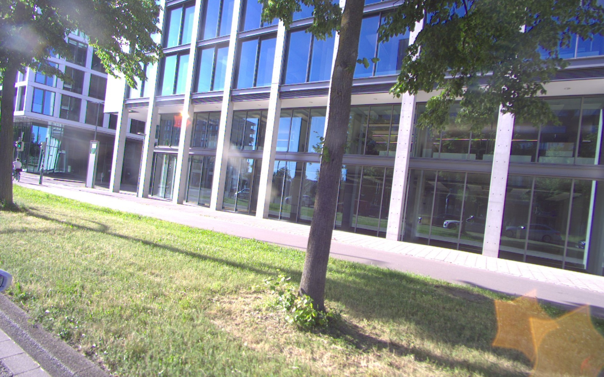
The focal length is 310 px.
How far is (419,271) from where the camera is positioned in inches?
318

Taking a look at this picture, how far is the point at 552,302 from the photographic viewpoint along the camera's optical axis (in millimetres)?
6486

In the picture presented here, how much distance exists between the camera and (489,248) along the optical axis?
11.8m

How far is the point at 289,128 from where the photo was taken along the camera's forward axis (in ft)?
62.9

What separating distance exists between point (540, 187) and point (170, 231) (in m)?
14.2

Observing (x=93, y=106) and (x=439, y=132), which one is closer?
(x=439, y=132)

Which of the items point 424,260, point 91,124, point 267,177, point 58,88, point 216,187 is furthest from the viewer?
point 91,124

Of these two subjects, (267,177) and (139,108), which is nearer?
(267,177)

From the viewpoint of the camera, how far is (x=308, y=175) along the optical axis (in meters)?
18.8

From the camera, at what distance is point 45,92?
3744cm

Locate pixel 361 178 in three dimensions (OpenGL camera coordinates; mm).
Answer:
(3151, 955, -16671)

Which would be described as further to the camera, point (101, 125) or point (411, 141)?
point (101, 125)

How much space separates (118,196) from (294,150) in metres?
13.1

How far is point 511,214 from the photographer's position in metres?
13.2

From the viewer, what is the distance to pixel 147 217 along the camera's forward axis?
41.3ft

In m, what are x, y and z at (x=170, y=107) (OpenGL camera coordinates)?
(-9.81, 6.35, -22.95)

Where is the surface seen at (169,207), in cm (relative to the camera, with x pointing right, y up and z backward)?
(-799, -60, -1849)

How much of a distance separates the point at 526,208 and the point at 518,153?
35.3ft

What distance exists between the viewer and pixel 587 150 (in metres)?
21.2

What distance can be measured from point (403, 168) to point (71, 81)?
40.3 feet

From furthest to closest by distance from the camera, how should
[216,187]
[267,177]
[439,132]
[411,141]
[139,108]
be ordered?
[139,108]
[216,187]
[267,177]
[411,141]
[439,132]

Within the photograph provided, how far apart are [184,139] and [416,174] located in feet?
49.8

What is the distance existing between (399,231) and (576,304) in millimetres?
7334
